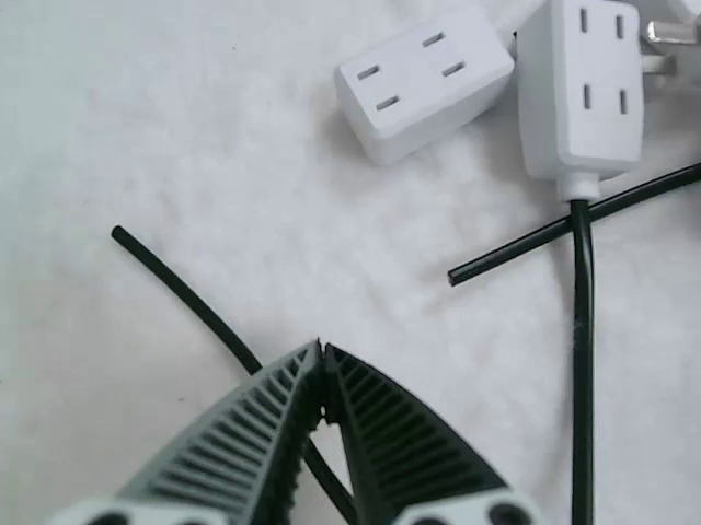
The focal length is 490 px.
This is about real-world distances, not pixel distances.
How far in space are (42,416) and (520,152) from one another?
167 mm

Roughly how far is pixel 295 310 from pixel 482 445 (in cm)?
6.9

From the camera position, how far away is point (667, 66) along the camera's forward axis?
0.157 m

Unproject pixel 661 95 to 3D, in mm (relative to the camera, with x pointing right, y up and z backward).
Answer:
(102, 54, -162)

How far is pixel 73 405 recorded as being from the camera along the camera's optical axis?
0.144 meters

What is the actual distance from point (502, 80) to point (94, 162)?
5.21 inches

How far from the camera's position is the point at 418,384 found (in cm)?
15.0

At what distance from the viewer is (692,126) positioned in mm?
159

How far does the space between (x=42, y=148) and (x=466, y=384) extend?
0.516 ft

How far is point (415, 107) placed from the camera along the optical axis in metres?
0.147

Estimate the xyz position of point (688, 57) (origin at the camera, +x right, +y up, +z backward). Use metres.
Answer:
(0.105, 0.064, -0.153)

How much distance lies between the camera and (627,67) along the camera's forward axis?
0.145 metres

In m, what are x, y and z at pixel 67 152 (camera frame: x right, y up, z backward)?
(-0.093, 0.036, -0.164)

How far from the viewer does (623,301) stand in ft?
0.492

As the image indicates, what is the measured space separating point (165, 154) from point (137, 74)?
3.3 centimetres

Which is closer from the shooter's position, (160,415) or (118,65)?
(160,415)

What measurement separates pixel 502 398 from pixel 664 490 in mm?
49

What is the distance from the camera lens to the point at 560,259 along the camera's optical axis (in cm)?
15.4

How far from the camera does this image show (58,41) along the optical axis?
0.575 ft

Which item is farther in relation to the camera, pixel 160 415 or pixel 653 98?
pixel 653 98

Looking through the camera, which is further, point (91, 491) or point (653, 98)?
point (653, 98)
